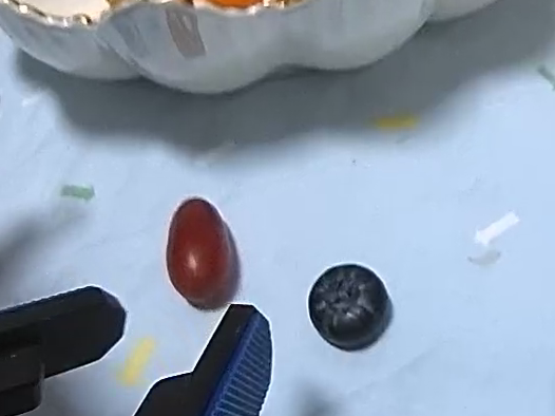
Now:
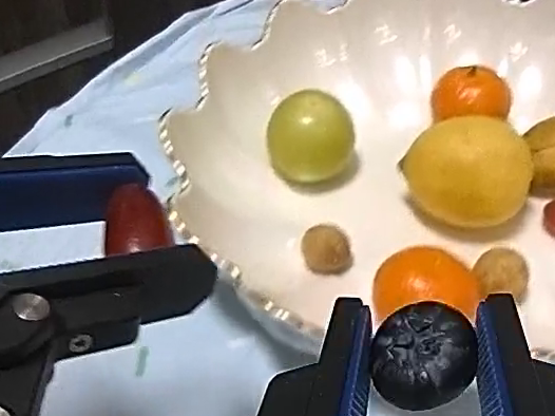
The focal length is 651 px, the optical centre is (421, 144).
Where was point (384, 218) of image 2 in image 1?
out of view
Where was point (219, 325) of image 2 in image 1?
[18, 88]
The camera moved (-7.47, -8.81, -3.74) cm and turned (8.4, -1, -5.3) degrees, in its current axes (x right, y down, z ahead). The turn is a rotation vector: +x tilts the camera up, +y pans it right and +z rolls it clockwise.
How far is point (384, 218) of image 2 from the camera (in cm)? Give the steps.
Match in image 1: out of view, so can't triangulate
Depth ≈ 33.4 cm
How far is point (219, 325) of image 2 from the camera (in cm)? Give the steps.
Match in image 1: (18, 88)
Lens distortion: too large to triangulate
Depth ≈ 28.3 cm
